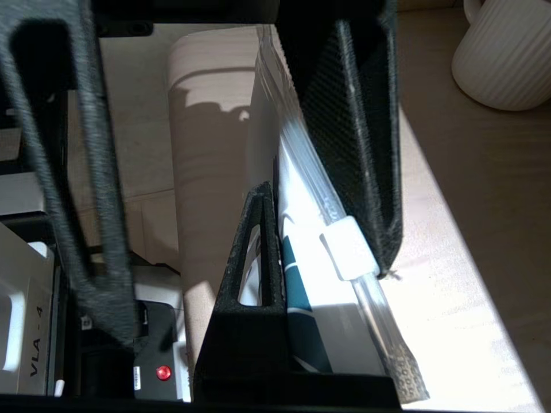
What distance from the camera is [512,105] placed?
0.337 meters

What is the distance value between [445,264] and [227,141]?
0.634 feet

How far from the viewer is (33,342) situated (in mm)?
297

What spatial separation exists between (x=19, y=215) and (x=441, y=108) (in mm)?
426

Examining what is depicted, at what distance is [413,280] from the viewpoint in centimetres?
26.2

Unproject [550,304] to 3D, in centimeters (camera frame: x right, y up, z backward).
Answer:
(18.1, -6.5, -25.9)

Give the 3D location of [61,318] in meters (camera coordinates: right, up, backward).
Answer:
(-0.213, -0.112, -0.350)

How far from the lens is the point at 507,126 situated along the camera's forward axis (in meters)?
0.346

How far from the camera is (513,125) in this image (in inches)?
13.63

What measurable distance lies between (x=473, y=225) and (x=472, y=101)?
0.454 ft

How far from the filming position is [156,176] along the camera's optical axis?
1.140m

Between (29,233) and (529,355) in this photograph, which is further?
(29,233)

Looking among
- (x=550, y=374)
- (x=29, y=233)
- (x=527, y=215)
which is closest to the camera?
(x=550, y=374)

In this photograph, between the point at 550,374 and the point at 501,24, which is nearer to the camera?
the point at 550,374

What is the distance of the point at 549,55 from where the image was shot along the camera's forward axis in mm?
293

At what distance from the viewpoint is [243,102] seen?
0.340m

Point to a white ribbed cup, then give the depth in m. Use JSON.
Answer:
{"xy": [525, 51], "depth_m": 0.297}

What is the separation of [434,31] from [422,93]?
0.331 ft
